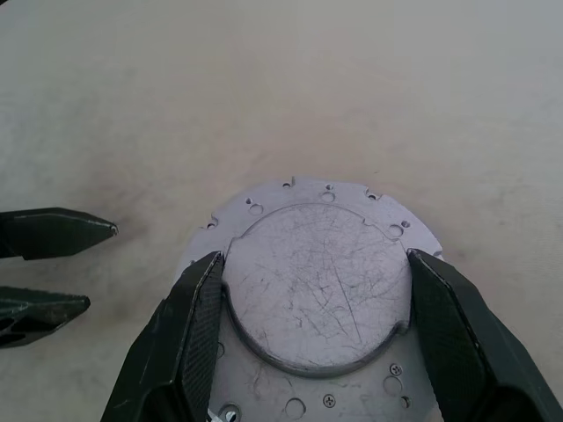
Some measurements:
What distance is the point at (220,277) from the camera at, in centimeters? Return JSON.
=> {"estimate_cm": 10}
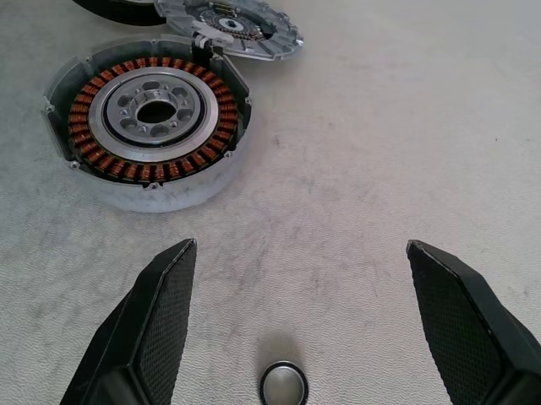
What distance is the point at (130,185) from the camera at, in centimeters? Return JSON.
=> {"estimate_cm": 13}
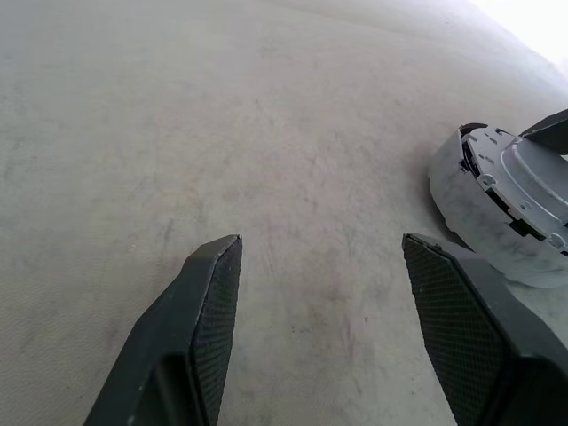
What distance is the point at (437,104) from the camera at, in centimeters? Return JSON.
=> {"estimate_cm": 27}
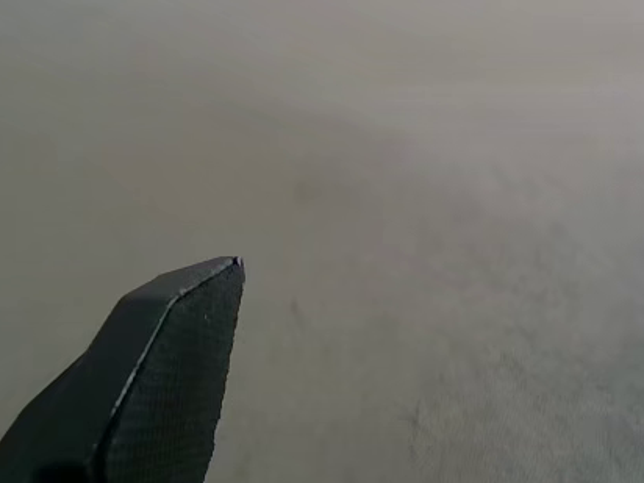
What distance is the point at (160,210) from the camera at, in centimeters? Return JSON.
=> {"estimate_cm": 20}
